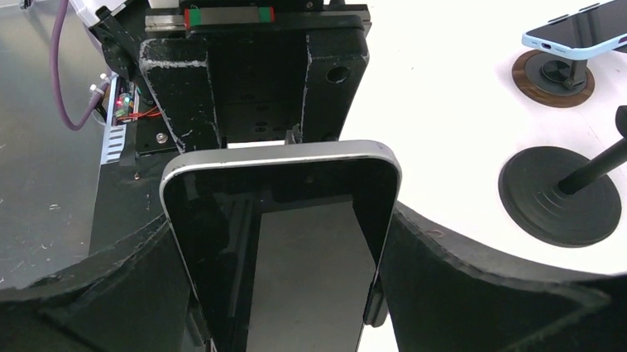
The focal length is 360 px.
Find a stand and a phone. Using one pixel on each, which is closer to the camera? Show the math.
Stand: at (563, 206), depth ≈ 36.1 cm
Phone: at (278, 211), depth ≈ 11.0 cm
Compare the depths: 11.0 < 36.1
Answer: phone
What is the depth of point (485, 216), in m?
0.377
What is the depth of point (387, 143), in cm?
42.8
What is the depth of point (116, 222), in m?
0.400
